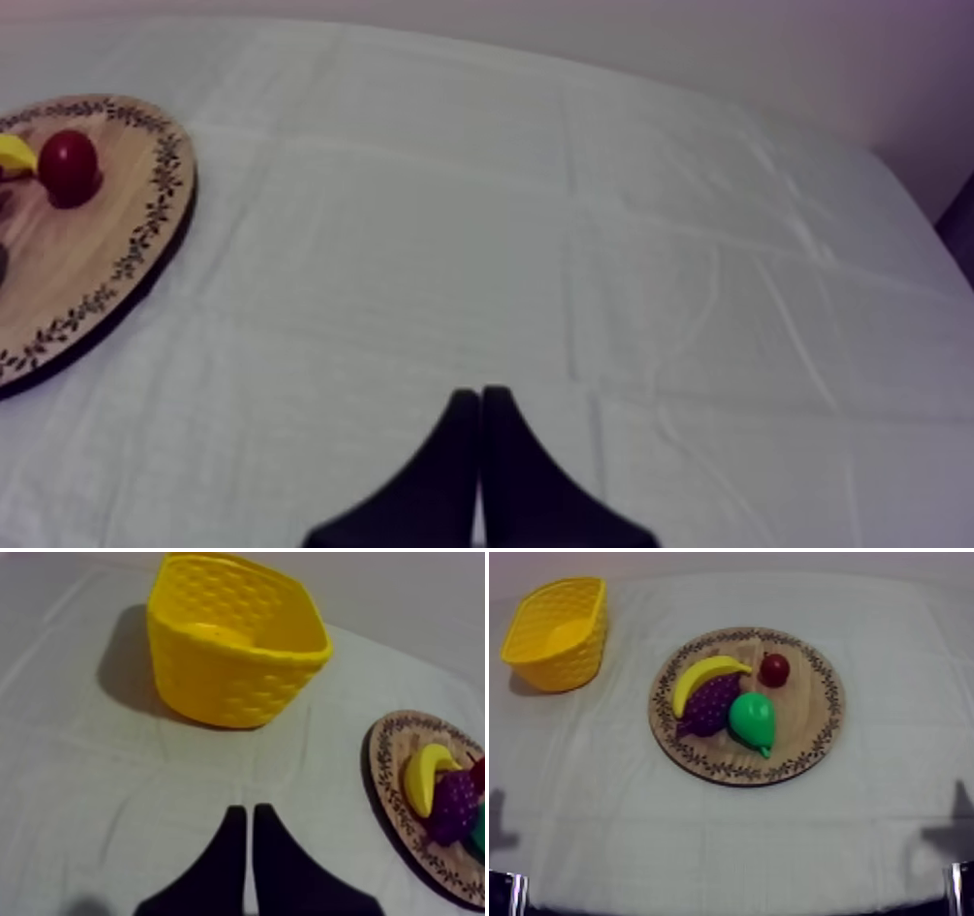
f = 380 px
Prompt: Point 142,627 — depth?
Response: 50.3 centimeters

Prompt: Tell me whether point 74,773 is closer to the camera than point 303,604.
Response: yes

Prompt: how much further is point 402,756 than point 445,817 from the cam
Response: 9.5 centimeters

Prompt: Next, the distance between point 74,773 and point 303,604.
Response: 34.1 centimeters

